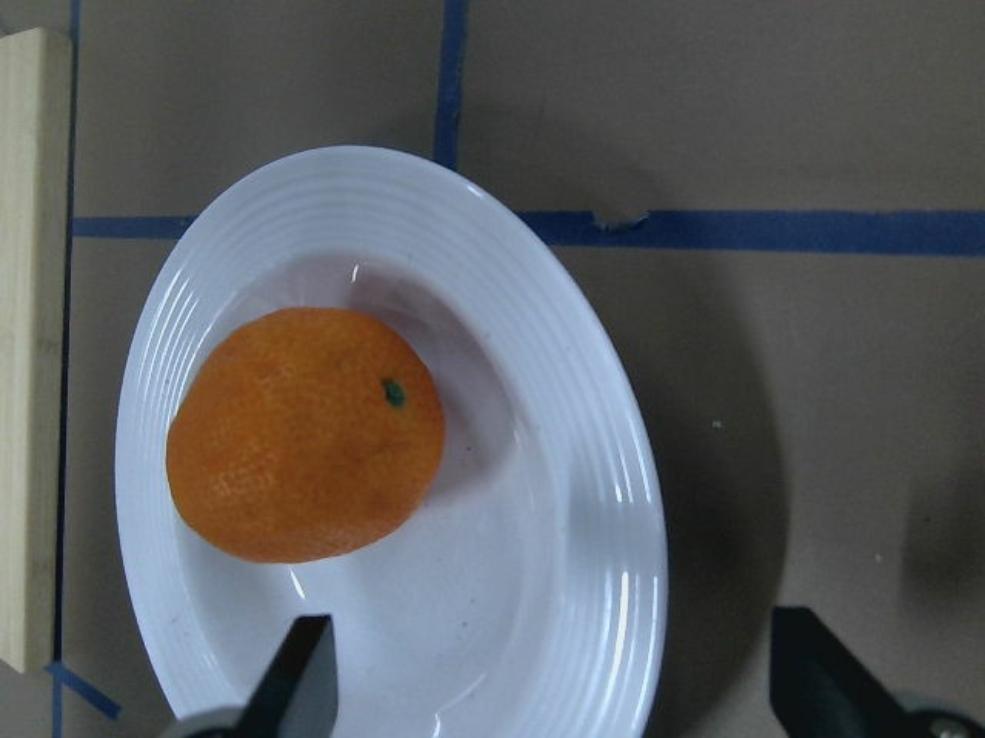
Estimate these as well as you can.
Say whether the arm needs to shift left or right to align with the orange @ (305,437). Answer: left
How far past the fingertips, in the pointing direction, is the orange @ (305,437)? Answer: 0.7 inches
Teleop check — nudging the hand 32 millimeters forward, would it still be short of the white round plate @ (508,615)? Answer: yes
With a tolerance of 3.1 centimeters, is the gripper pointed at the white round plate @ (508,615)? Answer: yes
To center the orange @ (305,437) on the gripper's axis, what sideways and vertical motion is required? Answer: left by 2.3 inches and up by 1.5 inches
